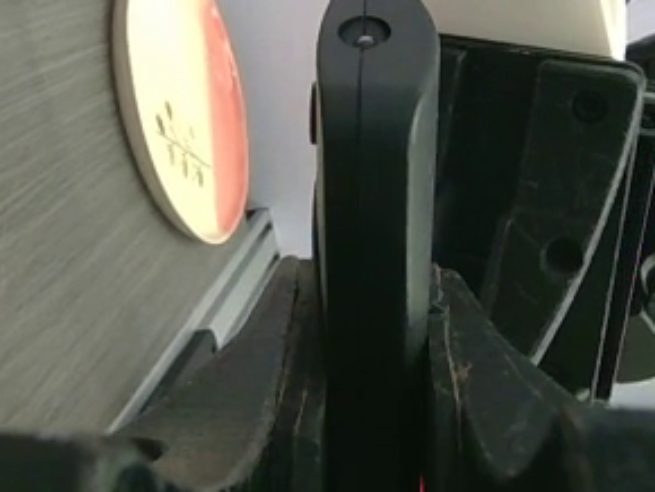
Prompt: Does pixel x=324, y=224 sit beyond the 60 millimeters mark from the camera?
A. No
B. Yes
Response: B

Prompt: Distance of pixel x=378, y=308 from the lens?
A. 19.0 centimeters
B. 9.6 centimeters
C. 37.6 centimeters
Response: B

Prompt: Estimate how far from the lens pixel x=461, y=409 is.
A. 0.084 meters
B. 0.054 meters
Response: A

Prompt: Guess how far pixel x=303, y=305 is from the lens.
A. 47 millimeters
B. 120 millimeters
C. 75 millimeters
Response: B

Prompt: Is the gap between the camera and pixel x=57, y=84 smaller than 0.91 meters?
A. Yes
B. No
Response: A

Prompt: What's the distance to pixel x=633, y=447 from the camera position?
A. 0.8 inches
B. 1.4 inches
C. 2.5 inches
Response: B

